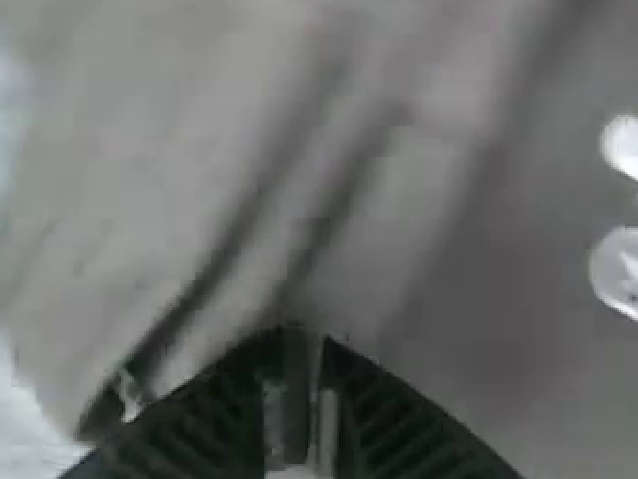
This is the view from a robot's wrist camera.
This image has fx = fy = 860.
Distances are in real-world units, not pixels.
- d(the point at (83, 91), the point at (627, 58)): 7.9 cm.
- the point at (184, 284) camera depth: 14.1 cm.
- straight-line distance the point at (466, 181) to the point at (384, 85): 2.0 cm.
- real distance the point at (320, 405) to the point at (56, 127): 5.7 cm.
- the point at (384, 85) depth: 12.4 cm.
